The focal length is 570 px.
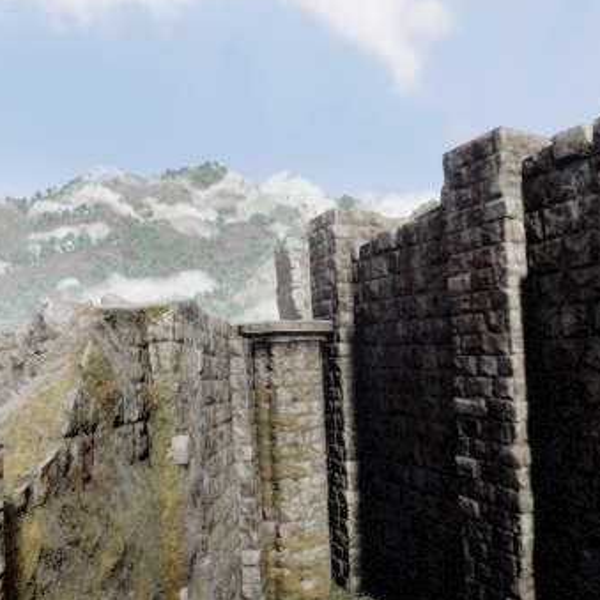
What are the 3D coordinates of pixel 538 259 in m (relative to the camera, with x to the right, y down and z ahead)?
(3.50, -0.56, 8.28)

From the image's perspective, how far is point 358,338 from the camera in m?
12.7

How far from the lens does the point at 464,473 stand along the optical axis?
8.81 meters

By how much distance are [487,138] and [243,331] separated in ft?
20.3

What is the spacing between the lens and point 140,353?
21.0 feet

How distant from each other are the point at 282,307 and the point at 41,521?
20.4m

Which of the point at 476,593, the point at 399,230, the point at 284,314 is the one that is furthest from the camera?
the point at 284,314

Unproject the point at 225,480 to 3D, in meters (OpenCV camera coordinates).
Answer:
(-1.39, 3.41, 10.33)

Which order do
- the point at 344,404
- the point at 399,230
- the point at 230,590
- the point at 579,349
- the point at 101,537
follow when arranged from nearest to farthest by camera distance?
the point at 101,537, the point at 579,349, the point at 230,590, the point at 399,230, the point at 344,404

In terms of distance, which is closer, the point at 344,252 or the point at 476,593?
the point at 476,593

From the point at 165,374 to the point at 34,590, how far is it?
3105 mm

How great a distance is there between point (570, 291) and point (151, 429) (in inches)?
230

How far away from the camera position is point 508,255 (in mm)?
8325

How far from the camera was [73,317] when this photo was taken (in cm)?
519

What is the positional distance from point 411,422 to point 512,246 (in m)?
4.10

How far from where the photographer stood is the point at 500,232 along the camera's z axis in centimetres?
847

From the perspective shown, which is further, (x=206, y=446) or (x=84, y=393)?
(x=206, y=446)

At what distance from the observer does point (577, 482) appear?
7422mm

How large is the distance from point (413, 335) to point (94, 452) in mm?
7199

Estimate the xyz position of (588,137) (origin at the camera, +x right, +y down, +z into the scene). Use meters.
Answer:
(3.81, -2.09, 7.64)

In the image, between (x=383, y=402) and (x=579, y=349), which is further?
(x=383, y=402)

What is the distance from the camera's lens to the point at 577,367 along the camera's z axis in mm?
7565

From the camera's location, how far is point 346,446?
12284 millimetres
